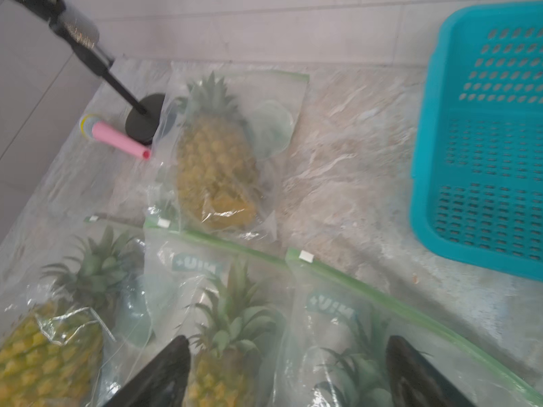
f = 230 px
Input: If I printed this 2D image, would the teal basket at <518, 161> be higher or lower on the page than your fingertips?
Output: higher
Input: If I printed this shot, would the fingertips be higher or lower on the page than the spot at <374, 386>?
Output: higher
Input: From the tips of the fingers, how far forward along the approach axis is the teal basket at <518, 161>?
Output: 8.8 in
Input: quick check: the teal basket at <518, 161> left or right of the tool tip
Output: right
